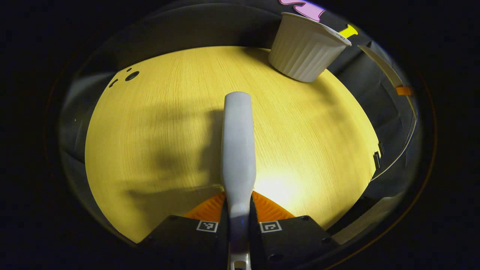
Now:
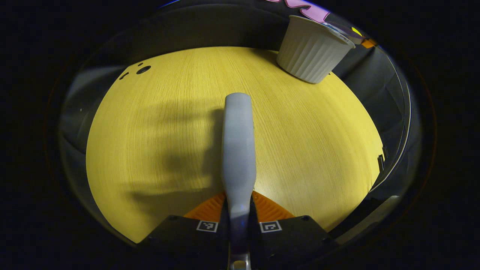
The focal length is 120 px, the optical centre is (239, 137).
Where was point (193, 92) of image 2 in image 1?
[183, 97]
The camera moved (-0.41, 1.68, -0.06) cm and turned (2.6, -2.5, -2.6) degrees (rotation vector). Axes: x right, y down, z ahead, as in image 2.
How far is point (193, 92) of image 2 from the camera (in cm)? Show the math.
In image 1: (183, 97)
Lens distortion: too large to triangulate
Estimated depth: about 20.4 cm
